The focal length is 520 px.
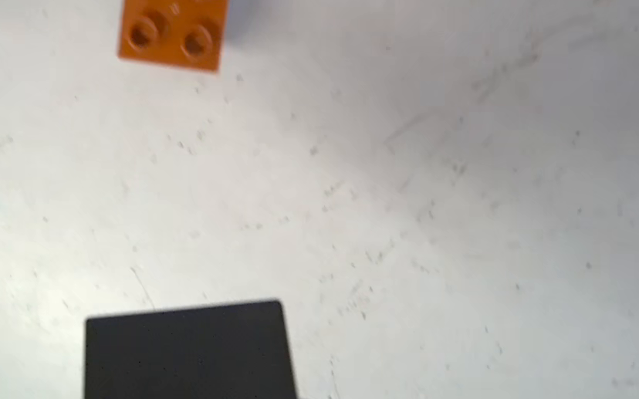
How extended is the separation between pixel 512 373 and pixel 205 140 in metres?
0.145

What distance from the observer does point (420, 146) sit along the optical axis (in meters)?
0.209

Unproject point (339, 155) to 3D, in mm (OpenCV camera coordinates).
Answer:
(6, -16, 204)

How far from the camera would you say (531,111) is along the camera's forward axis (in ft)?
0.703

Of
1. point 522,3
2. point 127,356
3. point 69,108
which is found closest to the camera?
point 127,356

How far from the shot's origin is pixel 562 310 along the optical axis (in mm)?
232

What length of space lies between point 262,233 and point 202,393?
123mm

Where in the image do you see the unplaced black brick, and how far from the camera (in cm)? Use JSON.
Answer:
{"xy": [187, 368], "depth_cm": 8.4}

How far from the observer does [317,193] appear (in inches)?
8.09

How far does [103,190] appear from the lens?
18.9 cm

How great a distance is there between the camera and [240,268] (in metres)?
0.205

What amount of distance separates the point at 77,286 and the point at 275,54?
115 millimetres

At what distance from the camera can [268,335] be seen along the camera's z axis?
88 mm

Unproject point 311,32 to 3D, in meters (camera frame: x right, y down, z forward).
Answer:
(-0.004, -0.058, 0.193)

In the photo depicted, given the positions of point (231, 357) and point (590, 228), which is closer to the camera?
point (231, 357)

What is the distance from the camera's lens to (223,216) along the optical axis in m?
0.200

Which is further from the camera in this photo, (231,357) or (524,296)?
(524,296)

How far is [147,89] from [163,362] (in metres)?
0.127
